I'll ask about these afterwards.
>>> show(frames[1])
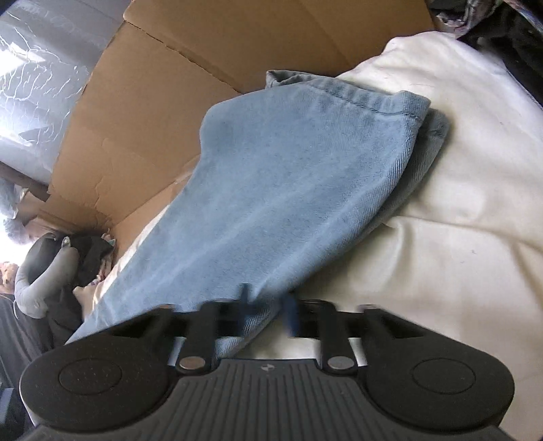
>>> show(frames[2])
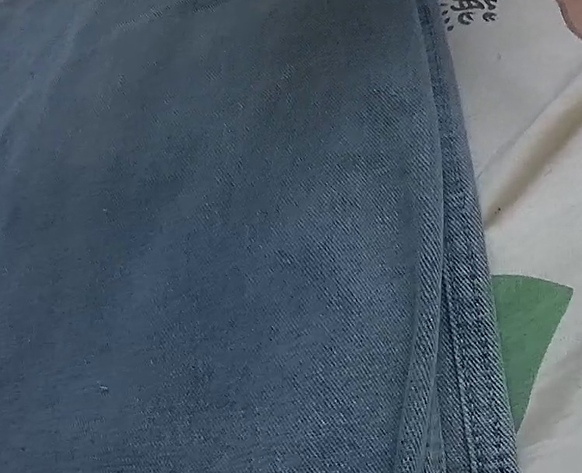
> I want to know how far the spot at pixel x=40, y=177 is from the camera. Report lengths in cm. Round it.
Approx. 25 cm.
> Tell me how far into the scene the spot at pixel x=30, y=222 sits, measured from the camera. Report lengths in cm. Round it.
Approx. 24 cm.
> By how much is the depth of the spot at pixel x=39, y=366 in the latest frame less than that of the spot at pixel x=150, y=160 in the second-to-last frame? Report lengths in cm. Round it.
16 cm.
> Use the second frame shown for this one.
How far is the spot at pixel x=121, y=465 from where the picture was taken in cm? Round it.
Approx. 18 cm.
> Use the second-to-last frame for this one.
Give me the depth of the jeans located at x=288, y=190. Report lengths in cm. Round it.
Approx. 20 cm.
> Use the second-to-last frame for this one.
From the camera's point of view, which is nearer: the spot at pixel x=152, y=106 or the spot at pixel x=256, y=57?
The spot at pixel x=256, y=57.
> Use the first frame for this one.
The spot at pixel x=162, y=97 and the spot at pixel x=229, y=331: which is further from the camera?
The spot at pixel x=162, y=97.
